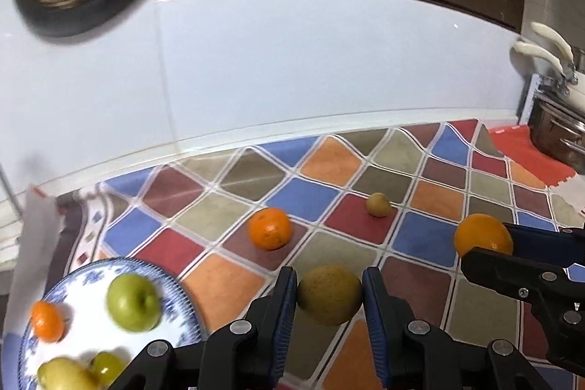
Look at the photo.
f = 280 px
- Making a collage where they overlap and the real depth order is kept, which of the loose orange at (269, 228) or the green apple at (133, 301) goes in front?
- the green apple
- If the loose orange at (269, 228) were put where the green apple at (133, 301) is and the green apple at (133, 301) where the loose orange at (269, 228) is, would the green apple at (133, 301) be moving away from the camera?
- yes
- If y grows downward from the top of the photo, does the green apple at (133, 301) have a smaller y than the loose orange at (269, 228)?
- no
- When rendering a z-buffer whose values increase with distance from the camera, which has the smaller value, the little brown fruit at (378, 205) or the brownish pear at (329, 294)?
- the brownish pear
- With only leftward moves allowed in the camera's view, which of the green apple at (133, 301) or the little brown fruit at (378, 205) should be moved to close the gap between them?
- the little brown fruit
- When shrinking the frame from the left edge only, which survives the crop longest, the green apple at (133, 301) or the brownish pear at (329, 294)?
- the brownish pear
